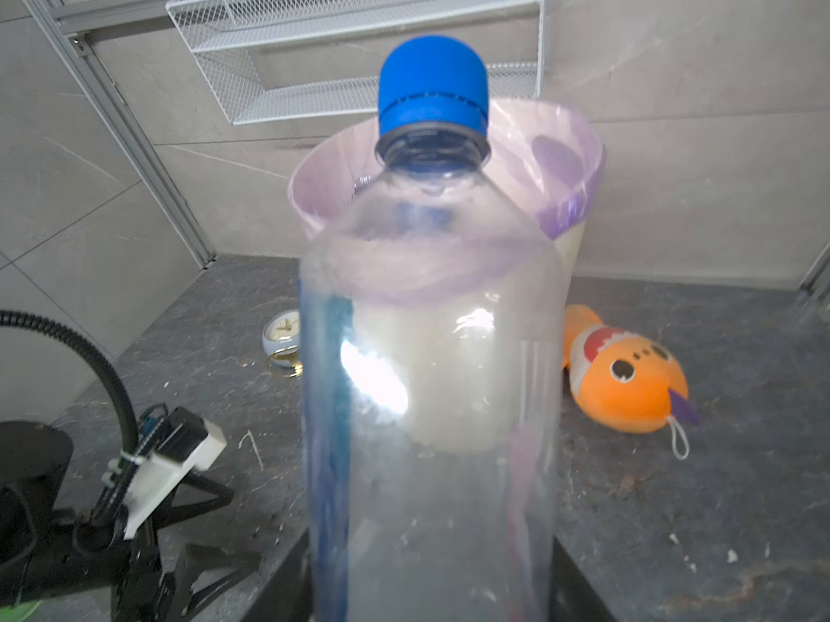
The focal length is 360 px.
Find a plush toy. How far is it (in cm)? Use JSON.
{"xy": [629, 386], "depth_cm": 37.0}
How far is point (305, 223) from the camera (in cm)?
25.9
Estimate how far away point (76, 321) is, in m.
0.66
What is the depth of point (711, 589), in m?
0.33
